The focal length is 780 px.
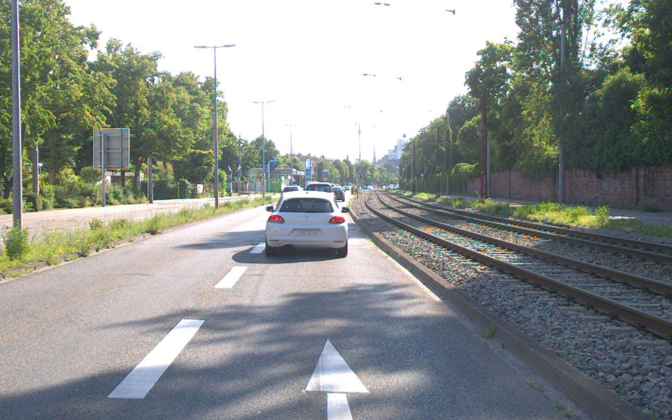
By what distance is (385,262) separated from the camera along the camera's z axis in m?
15.0

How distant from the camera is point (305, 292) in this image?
34.9 feet

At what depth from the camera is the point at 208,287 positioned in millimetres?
11119

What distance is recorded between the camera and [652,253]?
1439 centimetres

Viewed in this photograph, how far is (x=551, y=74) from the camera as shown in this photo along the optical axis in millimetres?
46808

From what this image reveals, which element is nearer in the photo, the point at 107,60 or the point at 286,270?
the point at 286,270

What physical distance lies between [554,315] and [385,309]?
6.91ft

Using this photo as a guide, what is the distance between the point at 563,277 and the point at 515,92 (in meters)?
49.7

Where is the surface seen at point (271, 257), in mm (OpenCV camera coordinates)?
(-1292, 914, 15742)

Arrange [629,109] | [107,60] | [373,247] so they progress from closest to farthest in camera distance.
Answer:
[373,247] → [629,109] → [107,60]

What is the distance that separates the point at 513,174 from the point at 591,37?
17968mm

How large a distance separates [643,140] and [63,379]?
105ft

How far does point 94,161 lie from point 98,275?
164ft

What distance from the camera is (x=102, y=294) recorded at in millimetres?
10549

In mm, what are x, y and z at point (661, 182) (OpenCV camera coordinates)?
(13892, -1131, 33491)

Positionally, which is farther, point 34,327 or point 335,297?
point 335,297

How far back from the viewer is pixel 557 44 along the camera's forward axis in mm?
47837

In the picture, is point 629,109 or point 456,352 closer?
point 456,352

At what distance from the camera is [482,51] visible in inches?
2594

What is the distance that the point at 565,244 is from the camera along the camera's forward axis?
17.1 m

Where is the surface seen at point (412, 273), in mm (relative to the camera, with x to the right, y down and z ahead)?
(1272, 1004, 13069)

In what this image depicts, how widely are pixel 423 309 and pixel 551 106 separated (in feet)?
132

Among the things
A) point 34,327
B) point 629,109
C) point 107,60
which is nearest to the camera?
point 34,327
